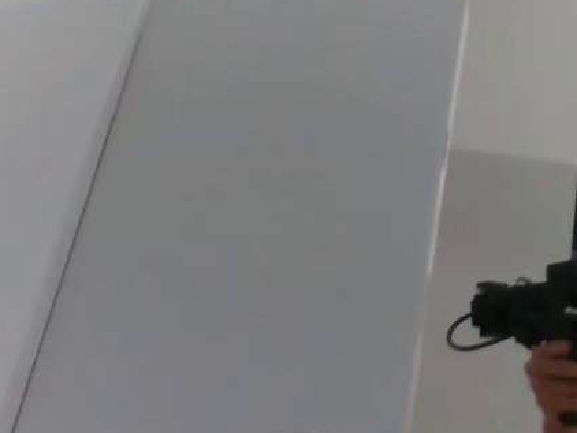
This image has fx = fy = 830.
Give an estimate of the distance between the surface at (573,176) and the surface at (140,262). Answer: ~1.632 metres
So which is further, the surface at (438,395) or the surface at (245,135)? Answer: the surface at (438,395)
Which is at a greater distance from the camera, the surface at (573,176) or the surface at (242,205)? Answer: the surface at (573,176)
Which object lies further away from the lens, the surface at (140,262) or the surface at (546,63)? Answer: the surface at (546,63)
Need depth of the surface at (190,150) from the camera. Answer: ~0.943 metres
